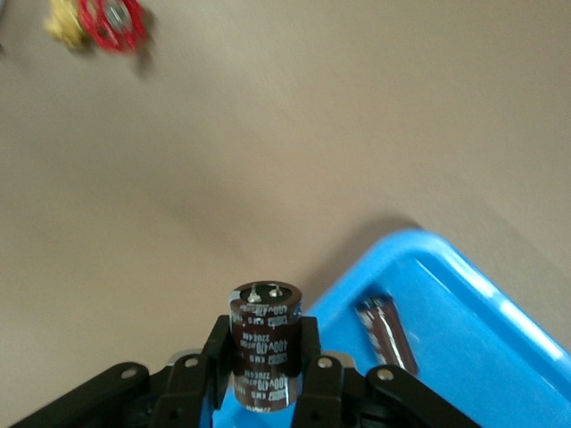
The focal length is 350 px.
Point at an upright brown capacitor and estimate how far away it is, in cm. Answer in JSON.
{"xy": [263, 311], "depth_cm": 13.0}
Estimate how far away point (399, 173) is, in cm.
26.1
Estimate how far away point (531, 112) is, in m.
0.24
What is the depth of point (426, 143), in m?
0.26
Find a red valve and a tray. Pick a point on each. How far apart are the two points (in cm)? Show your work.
Red valve: at (112, 20), depth ≈ 24.5 cm
Tray: at (455, 330), depth ≈ 26.6 cm
Offset in the image plane ≈ 34.2 cm
Depth offset = 26.6 − 24.5 = 2.1 cm
Straight-line distance = √(offset in the image plane² + depth offset²) = √(34.2² + 2.1²) = 34.3 cm
